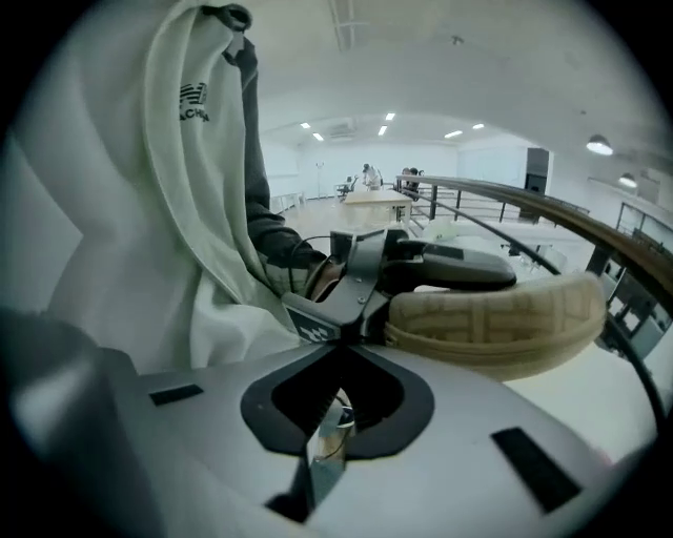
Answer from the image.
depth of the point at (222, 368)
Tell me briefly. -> From where the picture was taken, the point at (222, 368) is about 6.1 cm away.
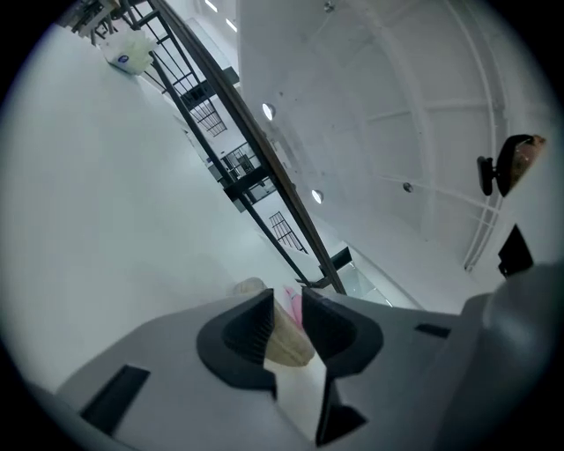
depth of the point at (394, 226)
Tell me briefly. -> From where the picture was taken, the point at (394, 226) is about 258.9 cm away.
